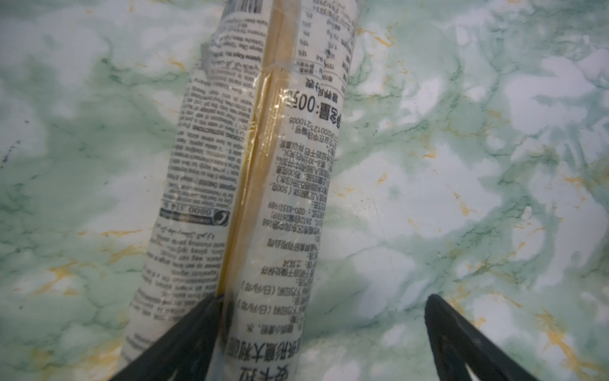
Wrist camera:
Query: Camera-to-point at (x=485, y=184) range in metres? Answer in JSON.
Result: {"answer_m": 0.150}
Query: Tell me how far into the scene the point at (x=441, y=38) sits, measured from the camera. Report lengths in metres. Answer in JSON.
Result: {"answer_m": 0.157}
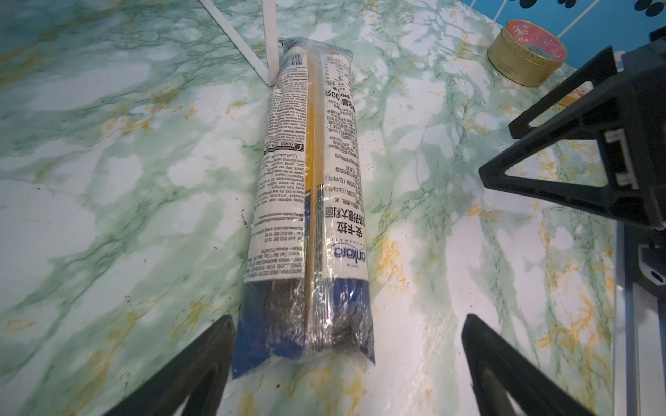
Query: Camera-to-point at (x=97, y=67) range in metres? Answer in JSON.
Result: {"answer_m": 0.208}
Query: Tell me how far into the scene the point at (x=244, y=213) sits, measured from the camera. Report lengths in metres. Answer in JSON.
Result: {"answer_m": 0.174}
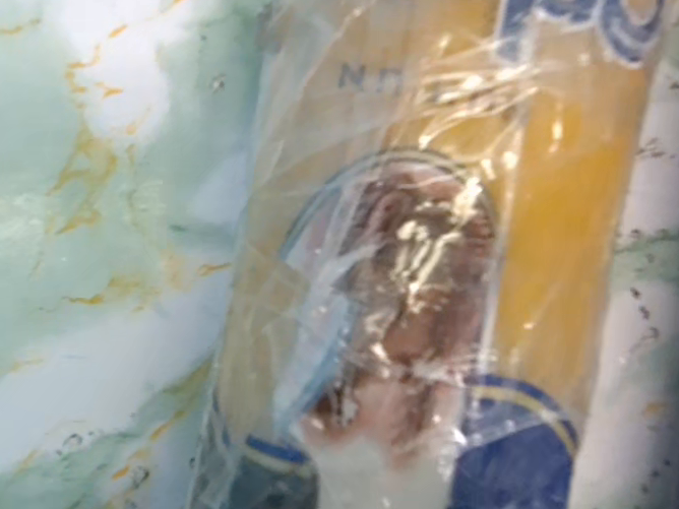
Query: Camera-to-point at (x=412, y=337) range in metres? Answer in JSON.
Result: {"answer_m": 0.100}
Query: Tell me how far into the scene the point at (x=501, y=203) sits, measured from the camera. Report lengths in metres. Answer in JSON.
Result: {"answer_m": 0.102}
